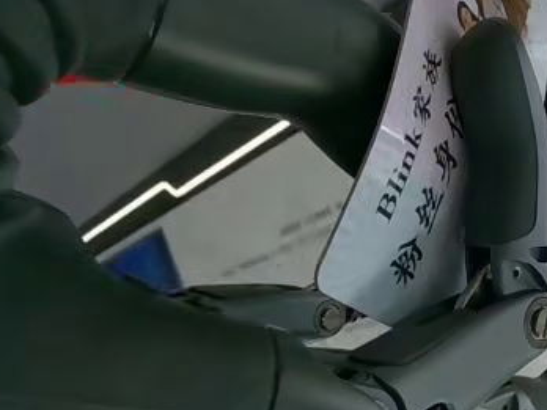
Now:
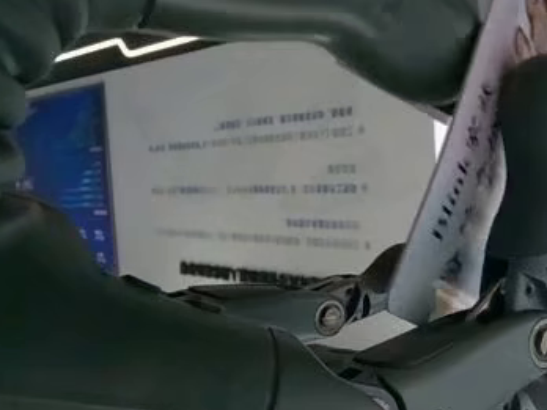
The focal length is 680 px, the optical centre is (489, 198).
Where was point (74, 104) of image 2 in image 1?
[142, 253]
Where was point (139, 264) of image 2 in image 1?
hidden
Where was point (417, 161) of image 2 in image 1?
hidden
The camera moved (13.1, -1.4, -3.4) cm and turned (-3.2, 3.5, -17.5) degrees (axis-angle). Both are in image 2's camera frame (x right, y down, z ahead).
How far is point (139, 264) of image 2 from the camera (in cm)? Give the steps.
Same point in image 1: hidden, so can't triangulate
Depth ~ 441.6 cm
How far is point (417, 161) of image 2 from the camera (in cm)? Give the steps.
Same point in image 1: hidden, so can't triangulate
Depth ~ 308.3 cm
